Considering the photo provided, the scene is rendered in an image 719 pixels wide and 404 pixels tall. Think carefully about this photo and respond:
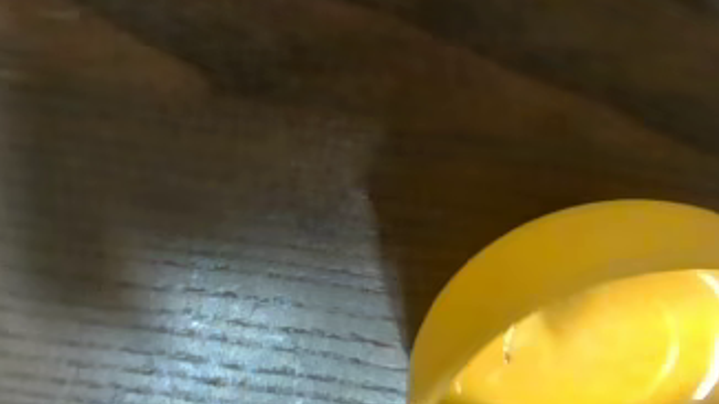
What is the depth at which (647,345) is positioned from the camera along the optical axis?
0.398 ft

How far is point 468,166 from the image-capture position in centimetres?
11.7

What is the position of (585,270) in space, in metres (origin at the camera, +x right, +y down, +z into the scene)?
(0.028, 0.009, 0.092)

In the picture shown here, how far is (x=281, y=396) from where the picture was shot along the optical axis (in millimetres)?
126

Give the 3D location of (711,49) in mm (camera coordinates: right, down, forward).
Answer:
(53, -23, 115)

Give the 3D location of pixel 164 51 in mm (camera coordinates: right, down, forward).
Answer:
(-30, -23, 110)

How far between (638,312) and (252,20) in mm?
77

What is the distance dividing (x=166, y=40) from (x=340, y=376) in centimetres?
6.4

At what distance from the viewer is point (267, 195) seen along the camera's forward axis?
4.60 inches

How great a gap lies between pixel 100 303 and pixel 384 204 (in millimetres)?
52

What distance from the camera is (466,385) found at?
4.82 inches

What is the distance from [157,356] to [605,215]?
7.7 centimetres

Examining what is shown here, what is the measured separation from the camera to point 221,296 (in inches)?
4.75

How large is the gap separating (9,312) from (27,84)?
40 mm

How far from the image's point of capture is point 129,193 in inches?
4.55

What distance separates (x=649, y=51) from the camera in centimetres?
11.5

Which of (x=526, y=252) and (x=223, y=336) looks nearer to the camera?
(x=526, y=252)

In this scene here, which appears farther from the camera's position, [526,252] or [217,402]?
[217,402]

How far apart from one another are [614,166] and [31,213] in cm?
9.6

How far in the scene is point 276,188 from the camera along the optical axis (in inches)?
4.59
